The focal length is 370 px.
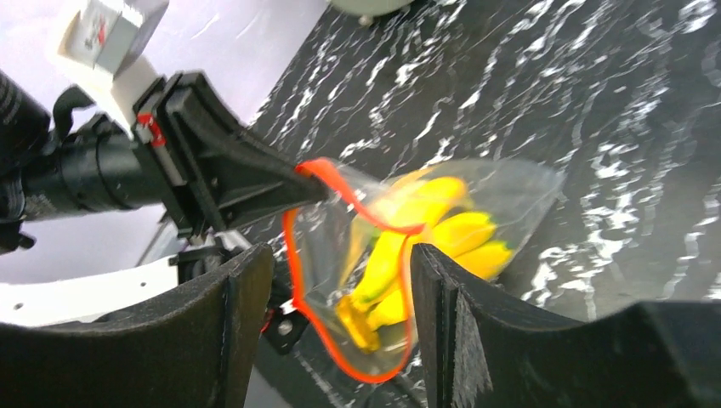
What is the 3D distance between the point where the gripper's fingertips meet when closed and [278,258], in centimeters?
43.9

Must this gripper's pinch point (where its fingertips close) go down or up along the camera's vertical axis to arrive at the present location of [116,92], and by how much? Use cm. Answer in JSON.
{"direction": "up", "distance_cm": 7.8}

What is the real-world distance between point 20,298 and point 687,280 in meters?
0.67

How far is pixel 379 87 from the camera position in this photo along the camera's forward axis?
586 millimetres

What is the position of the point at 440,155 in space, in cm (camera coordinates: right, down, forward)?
(10.7, -7.1, 49.6)

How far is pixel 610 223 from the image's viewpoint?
0.38 meters

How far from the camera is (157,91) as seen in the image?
0.726 ft

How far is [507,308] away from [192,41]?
2.277ft

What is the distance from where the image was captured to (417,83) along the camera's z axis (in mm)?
553

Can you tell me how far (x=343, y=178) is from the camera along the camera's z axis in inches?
10.19

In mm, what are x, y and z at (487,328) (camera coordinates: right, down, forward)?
(22, 21, 64)

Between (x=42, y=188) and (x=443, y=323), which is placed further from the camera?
(x=42, y=188)

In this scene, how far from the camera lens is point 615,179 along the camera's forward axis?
0.39 m

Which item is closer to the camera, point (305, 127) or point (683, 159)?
point (683, 159)

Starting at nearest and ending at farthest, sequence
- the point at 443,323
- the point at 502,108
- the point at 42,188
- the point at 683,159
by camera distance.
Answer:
the point at 443,323, the point at 42,188, the point at 683,159, the point at 502,108

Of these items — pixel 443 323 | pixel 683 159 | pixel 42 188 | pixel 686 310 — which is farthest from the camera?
pixel 683 159

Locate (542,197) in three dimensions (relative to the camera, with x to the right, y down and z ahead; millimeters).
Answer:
(206, -12, 416)

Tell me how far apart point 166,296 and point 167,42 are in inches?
25.24

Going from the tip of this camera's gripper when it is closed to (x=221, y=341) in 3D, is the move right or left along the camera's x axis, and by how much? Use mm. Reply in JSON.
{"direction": "left", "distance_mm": 25}

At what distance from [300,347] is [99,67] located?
1.364ft

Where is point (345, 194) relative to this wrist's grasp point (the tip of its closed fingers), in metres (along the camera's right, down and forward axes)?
(-0.002, -0.027, 0.108)

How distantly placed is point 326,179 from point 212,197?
7.7 cm

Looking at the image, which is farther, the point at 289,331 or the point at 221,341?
the point at 289,331

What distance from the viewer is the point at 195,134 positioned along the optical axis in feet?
0.73

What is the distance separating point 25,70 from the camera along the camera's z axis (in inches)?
19.51

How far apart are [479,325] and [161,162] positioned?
0.695 ft

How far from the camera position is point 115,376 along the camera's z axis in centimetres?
5.2
